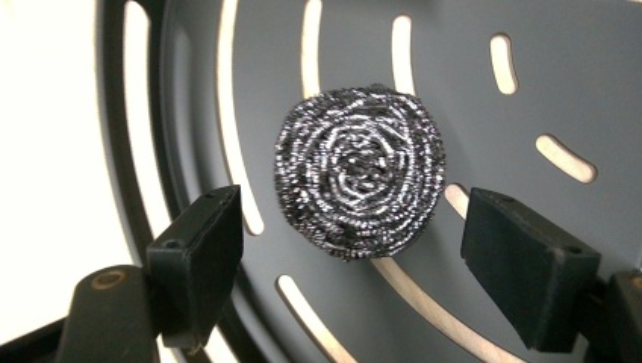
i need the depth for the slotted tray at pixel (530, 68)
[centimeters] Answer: 13.5 centimeters
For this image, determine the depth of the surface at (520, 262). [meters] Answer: 0.074 meters
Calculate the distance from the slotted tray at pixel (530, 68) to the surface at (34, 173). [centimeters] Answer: 23.8 centimeters
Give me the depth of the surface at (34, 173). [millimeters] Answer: 166 millimeters
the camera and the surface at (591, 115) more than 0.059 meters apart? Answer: Yes
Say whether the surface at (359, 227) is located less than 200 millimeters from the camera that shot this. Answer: Yes
